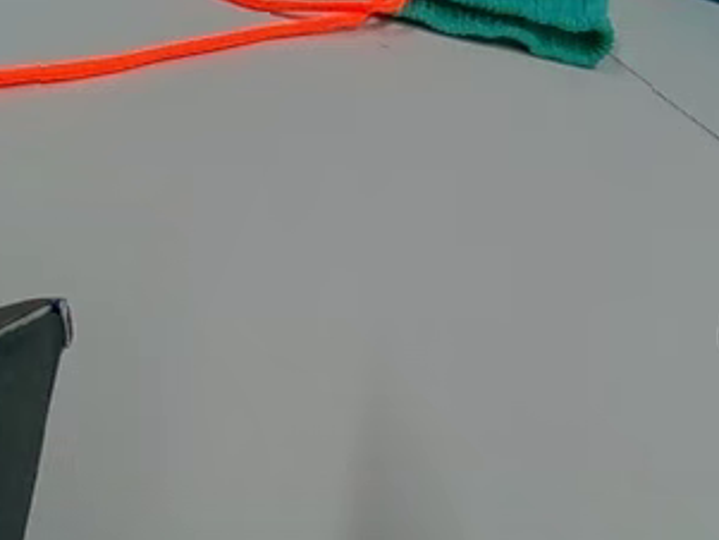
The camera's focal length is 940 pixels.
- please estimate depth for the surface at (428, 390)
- 19.4 centimeters
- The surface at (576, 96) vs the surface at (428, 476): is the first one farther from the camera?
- Yes
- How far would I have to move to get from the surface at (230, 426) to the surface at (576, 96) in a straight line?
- 23.4 centimeters
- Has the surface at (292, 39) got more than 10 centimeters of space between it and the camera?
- Yes
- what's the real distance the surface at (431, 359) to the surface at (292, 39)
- 17.8 centimeters
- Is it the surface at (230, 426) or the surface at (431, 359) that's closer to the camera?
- The surface at (230, 426)
